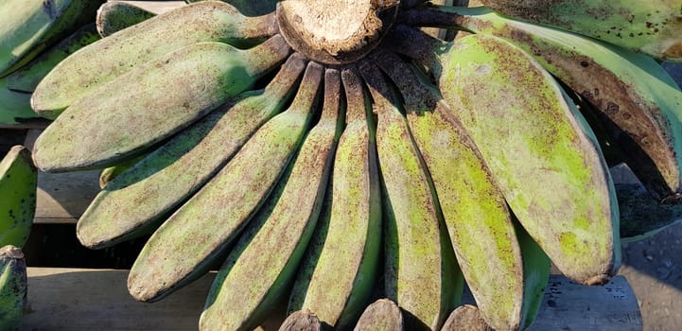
### Could you tell me how long the green banana seen at (530, 147) is in the real world (centimetres)?
Approx. 17.3 centimeters

### I'd like to know the width of the green banana seen at (530, 147). (Unit: centimetres)
Approx. 5.6 centimeters

### Say the depth of the green banana seen at (530, 147). (Unit: centimetres)
Approx. 50.1 centimeters

### Tell me the distance between the camera and the banana seen at (151, 103). (Unit: centimetres)
Approx. 56.1 centimeters

### Looking at the picture, what's the actual width of the banana seen at (151, 103) (centimetres)?
Approx. 4.5 centimeters

### So how long's the banana seen at (151, 103) (centimetres)?
Approx. 16.5 centimeters

